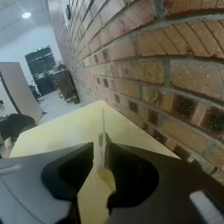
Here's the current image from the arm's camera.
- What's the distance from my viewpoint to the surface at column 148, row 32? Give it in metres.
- 0.112 m
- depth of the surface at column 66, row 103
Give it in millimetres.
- 2598 mm
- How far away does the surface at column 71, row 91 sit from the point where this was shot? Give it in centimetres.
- 238.6 cm
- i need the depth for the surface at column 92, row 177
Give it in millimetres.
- 187 mm
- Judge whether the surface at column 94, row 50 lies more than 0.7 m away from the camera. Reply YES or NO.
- NO
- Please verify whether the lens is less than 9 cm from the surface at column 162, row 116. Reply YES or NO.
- NO
